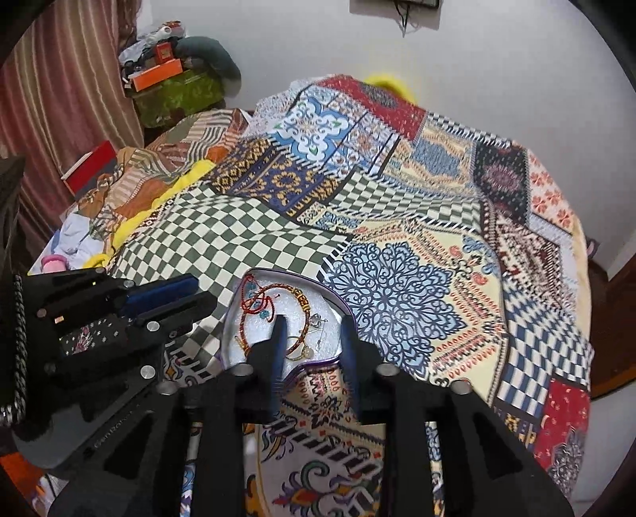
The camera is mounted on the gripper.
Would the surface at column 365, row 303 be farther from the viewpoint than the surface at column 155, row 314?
Yes.
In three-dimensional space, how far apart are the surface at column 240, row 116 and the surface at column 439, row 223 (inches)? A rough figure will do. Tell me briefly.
roughly 31in
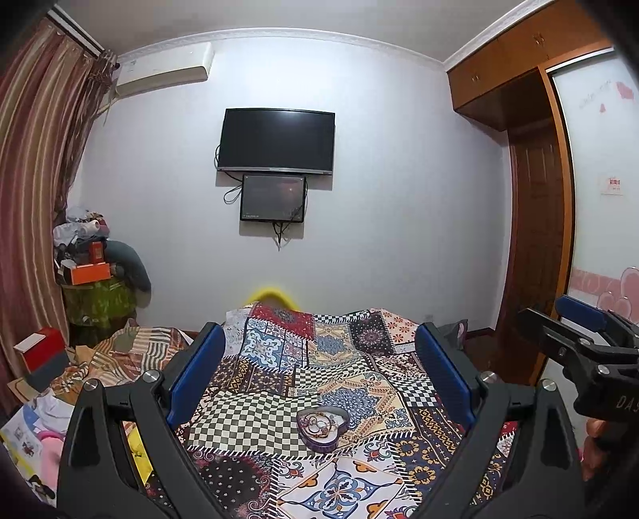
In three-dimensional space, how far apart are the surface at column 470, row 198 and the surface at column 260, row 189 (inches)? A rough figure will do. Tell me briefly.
roughly 65in
